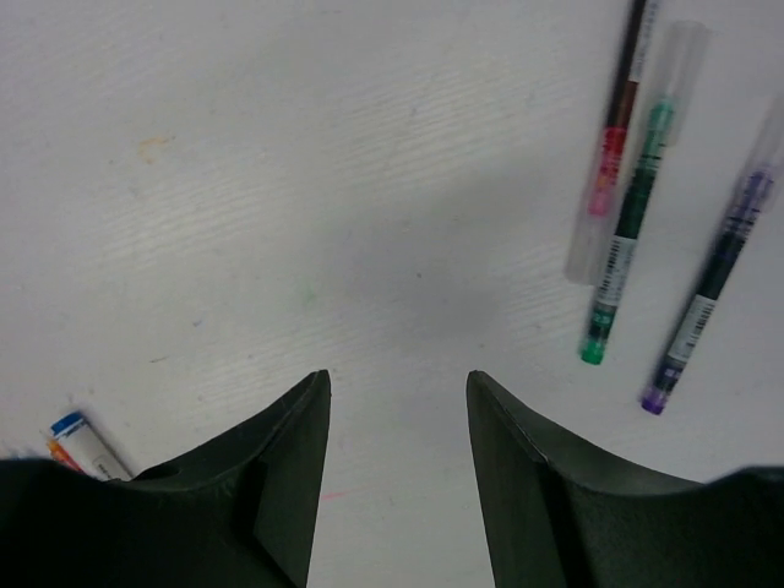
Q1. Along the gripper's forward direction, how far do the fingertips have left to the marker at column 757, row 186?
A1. Approximately 8.0 cm.

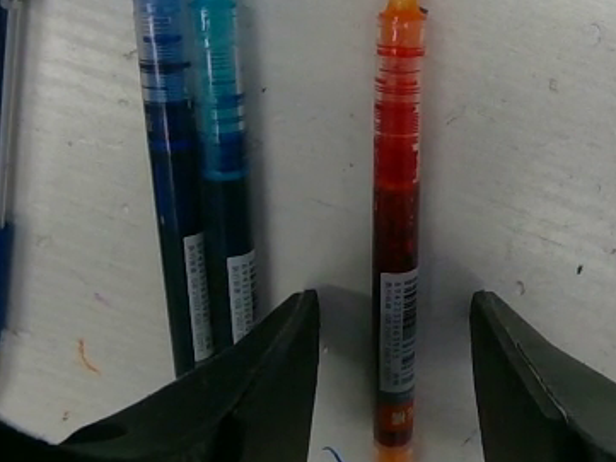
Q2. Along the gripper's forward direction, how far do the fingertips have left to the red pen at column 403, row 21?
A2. Approximately 2.4 cm.

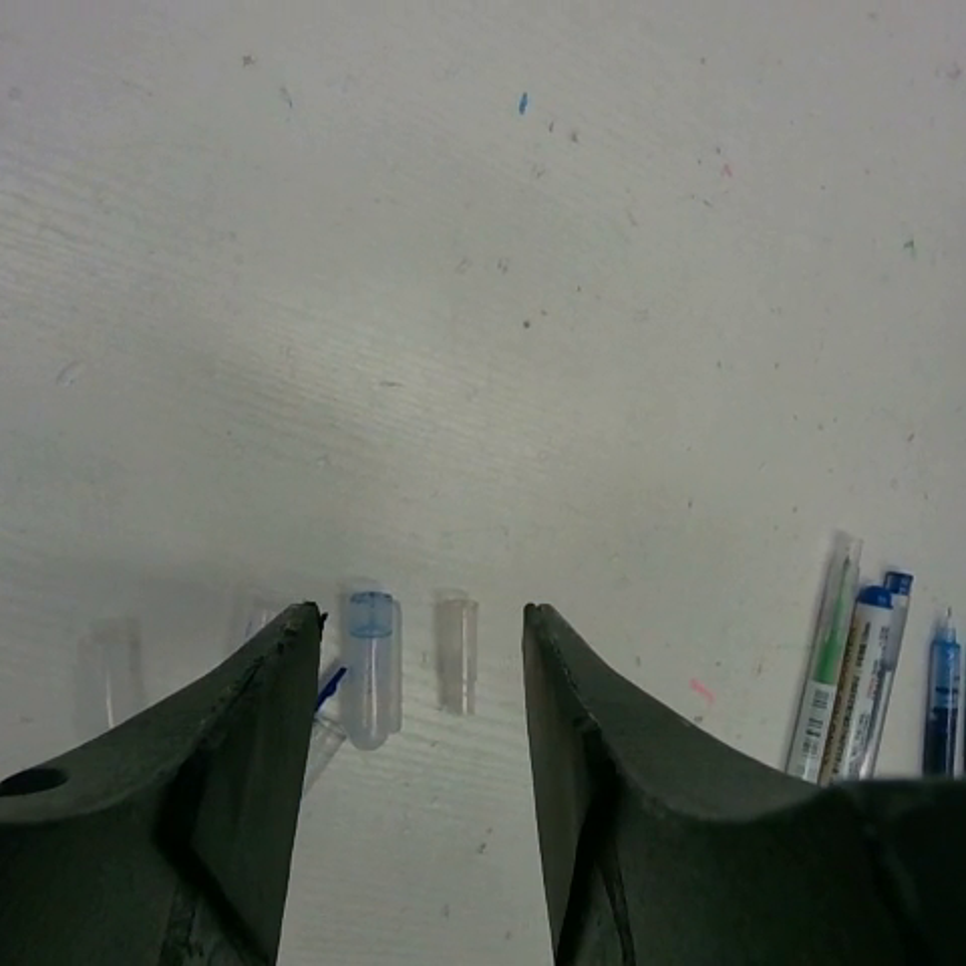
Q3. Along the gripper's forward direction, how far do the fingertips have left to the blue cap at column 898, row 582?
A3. Approximately 8.3 cm.

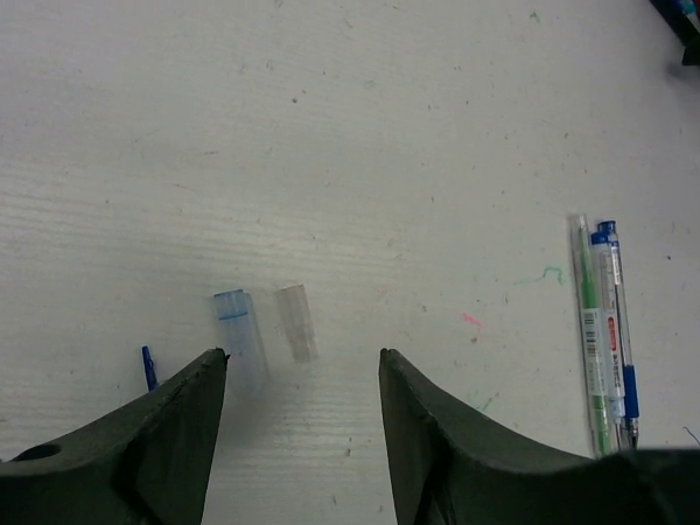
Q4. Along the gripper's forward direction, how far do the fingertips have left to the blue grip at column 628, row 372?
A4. Approximately 5.0 cm.

